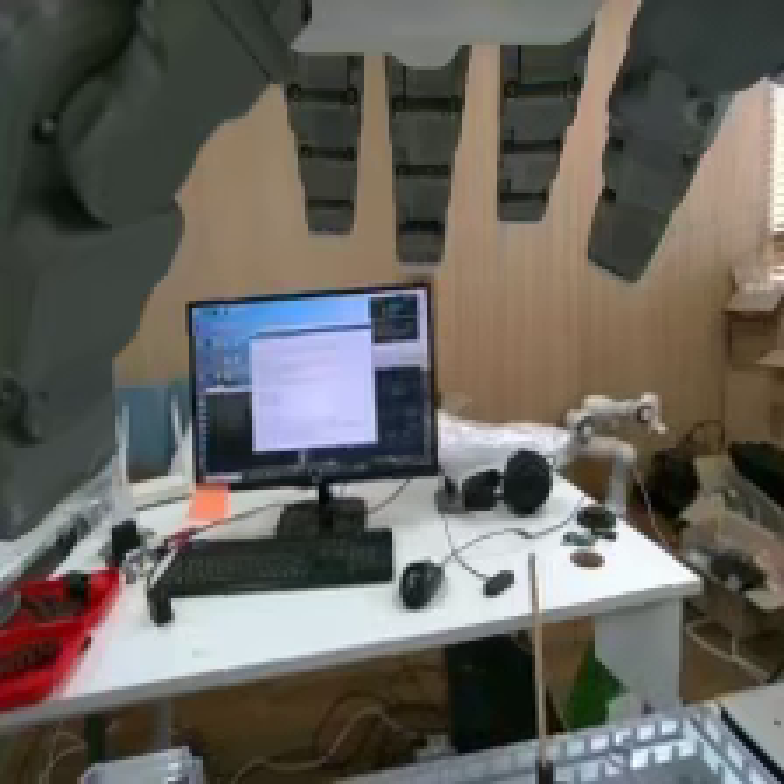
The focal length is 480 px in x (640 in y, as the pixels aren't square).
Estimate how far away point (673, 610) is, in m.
0.81
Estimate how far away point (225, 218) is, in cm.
255.7
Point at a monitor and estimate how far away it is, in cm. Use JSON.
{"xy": [320, 390], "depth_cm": 107.0}
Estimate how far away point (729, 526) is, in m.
2.16
